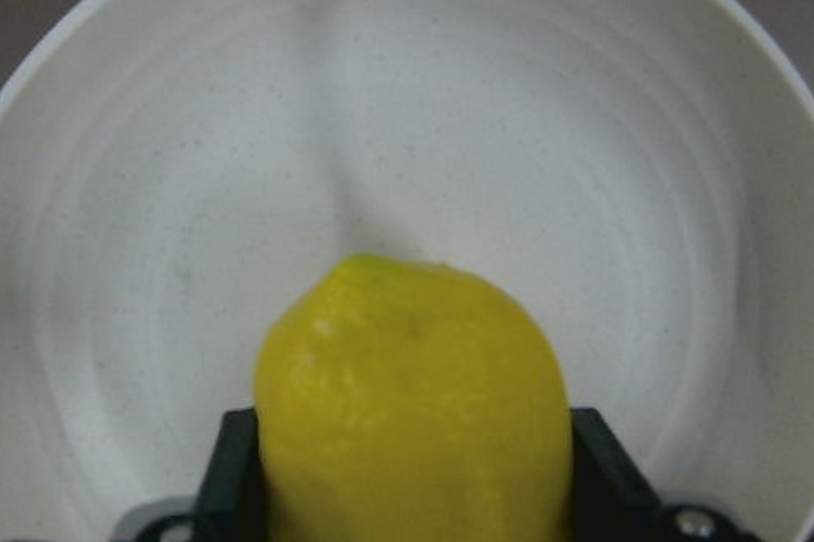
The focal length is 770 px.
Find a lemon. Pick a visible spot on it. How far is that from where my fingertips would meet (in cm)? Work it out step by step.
Where the fingertips would meet: pixel (409, 448), depth ~ 16.0 cm
Lemon: pixel (413, 418), depth ~ 12.7 cm
Forward = object depth - fingertip depth = 12.7 - 16.0 = -3.3 cm
Right of the fingertips ~ -0.2 cm
Down from the fingertips ~ -1.7 cm
Total distance = sqrt(forward**2 + right**2 + down**2) = sqrt((-3.3)**2 + (-0.2)**2 + (-1.7)**2) = 3.7 cm
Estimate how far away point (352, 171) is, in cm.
17.5
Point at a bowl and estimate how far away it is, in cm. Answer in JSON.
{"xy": [469, 75], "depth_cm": 17.2}
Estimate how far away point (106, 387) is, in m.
0.178
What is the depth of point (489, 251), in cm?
18.0
